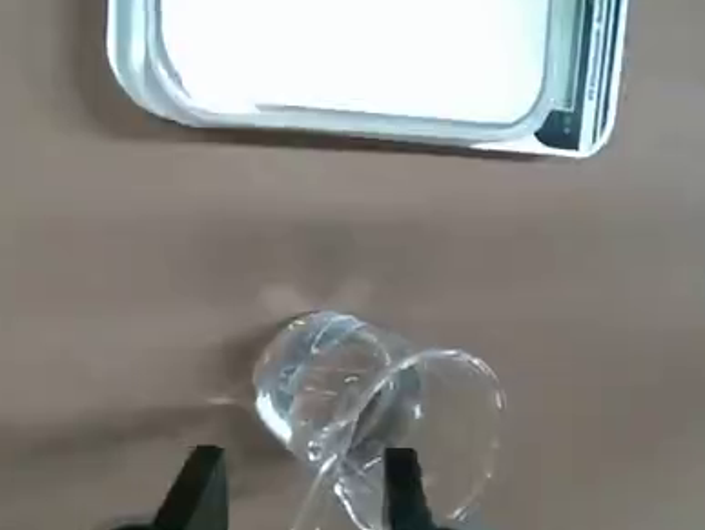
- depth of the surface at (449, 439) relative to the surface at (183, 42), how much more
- 104 millimeters
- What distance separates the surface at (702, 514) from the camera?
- 398 millimeters
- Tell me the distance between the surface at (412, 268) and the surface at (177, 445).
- 109 millimeters
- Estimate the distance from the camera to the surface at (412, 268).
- 278 millimeters
